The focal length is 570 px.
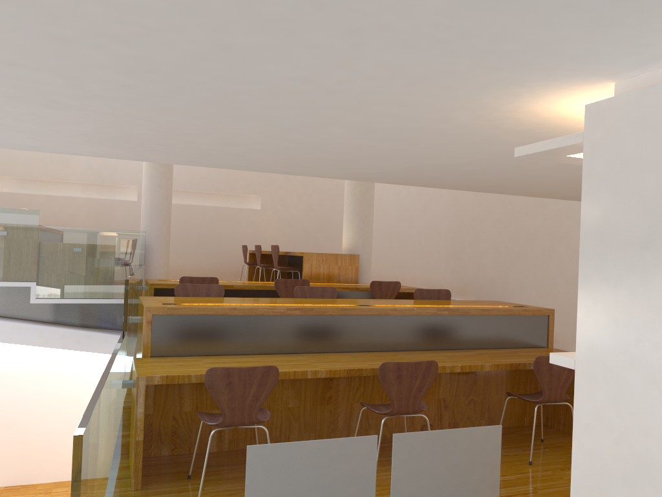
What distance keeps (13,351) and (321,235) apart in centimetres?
567

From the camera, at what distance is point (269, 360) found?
11.8 ft

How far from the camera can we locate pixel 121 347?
3088mm

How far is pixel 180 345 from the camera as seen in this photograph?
143 inches

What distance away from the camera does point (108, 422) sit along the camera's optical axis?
2.41 meters

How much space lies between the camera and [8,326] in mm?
5931

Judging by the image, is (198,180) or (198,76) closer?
(198,76)

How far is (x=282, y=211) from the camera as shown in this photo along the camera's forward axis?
10908 millimetres

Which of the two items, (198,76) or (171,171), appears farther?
(171,171)

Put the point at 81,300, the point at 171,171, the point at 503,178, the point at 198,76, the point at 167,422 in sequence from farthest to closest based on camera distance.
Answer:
the point at 171,171
the point at 81,300
the point at 167,422
the point at 503,178
the point at 198,76

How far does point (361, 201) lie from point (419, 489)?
241 inches

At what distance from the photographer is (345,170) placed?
1769mm

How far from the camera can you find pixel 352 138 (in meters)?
1.28

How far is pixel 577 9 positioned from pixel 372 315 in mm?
3586

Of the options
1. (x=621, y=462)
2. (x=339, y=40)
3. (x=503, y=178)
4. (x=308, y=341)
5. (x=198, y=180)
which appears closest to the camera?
(x=339, y=40)

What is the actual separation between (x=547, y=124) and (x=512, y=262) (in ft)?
21.5

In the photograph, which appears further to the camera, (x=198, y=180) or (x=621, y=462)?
(x=198, y=180)

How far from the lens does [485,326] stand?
4.44 metres

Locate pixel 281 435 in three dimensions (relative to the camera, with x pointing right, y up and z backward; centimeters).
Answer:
(-33, -124, -381)

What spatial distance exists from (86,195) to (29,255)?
162 inches

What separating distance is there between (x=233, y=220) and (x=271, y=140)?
30.8ft

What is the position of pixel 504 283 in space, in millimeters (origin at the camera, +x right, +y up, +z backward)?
(2263, -459, -7475)

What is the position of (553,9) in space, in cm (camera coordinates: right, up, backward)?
(23, 24, -58)
